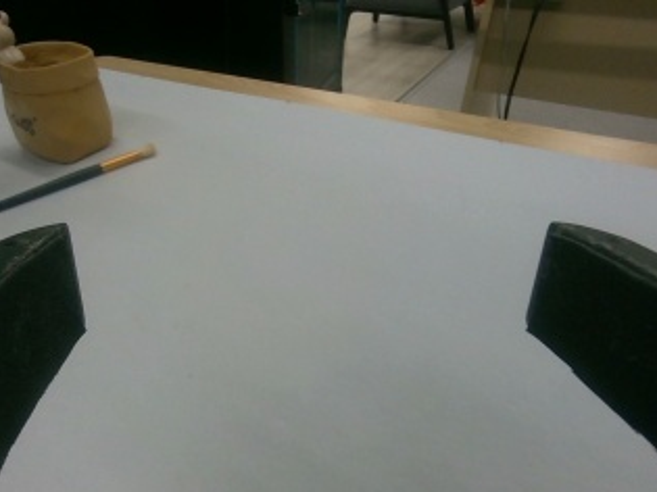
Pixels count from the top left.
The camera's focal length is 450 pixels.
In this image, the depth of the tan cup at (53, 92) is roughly 0.33 metres.
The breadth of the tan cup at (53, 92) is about 0.08 metres.
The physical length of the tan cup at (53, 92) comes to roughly 0.11 metres.
